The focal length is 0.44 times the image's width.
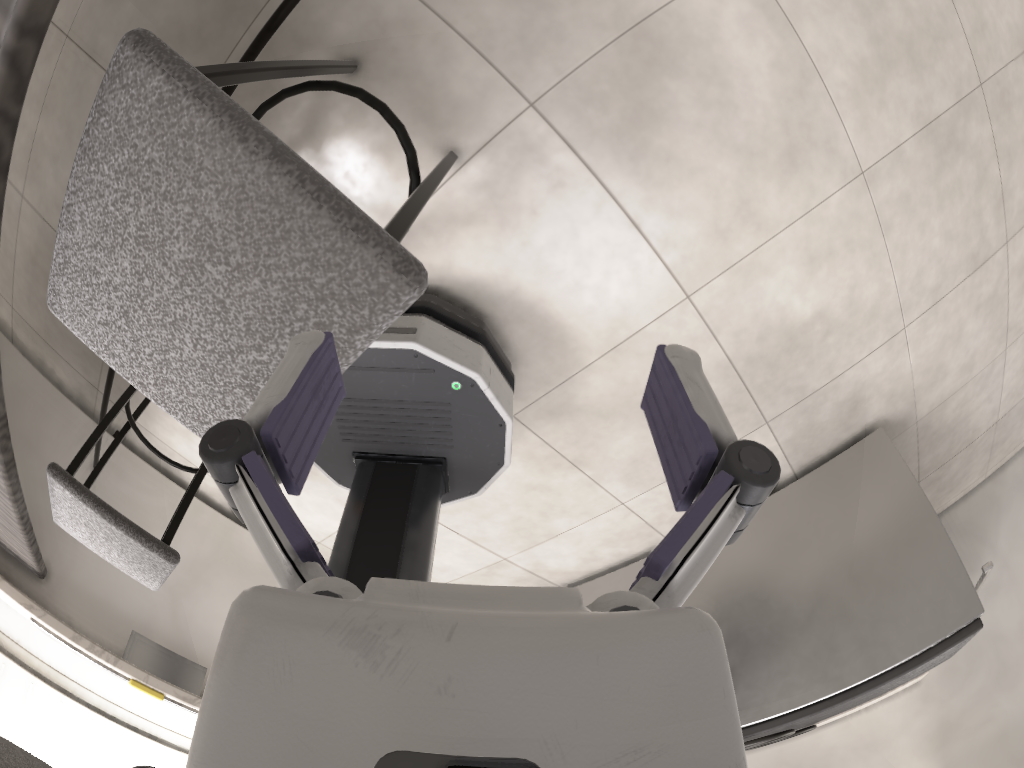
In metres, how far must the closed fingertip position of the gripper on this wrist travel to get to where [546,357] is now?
1.061

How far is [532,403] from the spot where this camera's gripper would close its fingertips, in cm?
116.0

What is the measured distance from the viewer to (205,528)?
1.560 m

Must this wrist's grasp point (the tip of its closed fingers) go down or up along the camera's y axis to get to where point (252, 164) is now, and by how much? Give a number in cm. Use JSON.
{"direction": "up", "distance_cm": 17.2}

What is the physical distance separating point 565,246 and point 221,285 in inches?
30.80

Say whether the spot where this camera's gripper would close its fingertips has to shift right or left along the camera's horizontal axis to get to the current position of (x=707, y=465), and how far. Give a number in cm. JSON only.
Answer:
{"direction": "right", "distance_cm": 5.2}

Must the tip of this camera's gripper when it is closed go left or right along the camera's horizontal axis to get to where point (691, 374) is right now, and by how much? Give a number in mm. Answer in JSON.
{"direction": "right", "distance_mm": 55}

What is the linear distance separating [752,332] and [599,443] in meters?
0.579

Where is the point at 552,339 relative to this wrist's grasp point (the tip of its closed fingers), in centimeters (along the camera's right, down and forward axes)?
(11.0, -11.0, 101.9)

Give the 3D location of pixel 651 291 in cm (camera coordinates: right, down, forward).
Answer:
(34.4, -22.8, 106.1)

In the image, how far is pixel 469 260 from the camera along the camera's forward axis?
1.021 m

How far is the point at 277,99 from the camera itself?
58.1cm

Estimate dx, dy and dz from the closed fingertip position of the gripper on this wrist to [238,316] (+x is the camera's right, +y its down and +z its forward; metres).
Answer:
(-0.261, -0.061, 0.245)

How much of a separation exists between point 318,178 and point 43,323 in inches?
73.65

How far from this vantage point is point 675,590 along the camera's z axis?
75 mm

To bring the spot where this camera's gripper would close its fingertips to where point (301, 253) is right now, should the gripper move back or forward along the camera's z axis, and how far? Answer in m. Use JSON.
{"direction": "forward", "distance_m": 0.208}

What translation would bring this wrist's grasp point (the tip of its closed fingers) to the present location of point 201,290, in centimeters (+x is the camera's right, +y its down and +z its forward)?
(-29.7, -8.6, 22.5)

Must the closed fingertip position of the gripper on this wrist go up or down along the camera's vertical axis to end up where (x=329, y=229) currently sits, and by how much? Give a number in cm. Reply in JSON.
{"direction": "up", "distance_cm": 12.1}

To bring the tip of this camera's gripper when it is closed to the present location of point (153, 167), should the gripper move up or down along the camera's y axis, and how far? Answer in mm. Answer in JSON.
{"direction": "up", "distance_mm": 189}

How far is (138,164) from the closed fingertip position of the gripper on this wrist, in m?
0.411
